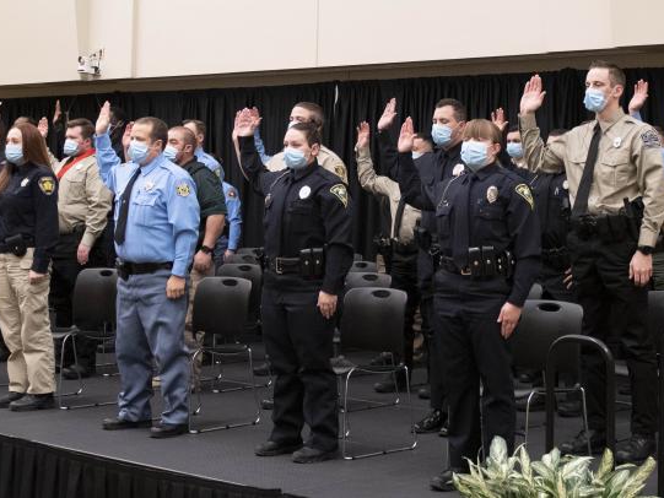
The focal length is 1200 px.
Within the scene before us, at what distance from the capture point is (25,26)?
43.1 ft

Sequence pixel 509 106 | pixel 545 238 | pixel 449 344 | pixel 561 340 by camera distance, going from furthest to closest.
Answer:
pixel 509 106 → pixel 545 238 → pixel 449 344 → pixel 561 340

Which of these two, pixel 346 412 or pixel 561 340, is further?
pixel 346 412

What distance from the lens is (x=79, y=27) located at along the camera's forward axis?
12.5 meters

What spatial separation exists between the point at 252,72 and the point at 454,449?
22.6 ft

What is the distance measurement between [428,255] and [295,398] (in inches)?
52.0

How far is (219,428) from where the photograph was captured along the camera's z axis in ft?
22.1

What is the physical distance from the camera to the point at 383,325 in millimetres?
6414

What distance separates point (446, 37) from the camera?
9.89 meters

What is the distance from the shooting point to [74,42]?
12.6 m

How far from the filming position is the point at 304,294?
6.00 metres

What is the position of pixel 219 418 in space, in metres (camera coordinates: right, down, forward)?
(-0.67, 1.00, 7.06)

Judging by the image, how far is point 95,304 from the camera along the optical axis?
7.54 metres

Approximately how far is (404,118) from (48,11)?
449cm

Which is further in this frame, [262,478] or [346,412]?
[346,412]

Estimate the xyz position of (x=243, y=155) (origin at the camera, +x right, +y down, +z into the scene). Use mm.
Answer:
(-498, -529, 6755)

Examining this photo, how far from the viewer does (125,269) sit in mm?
6626

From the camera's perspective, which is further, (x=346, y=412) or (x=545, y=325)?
(x=346, y=412)

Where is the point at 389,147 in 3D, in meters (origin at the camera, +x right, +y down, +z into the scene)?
(0.30, -0.53, 6.26)

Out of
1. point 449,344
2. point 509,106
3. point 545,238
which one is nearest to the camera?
point 449,344

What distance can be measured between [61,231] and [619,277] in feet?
14.5

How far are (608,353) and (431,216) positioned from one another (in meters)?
2.56

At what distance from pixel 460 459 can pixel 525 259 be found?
0.94 m
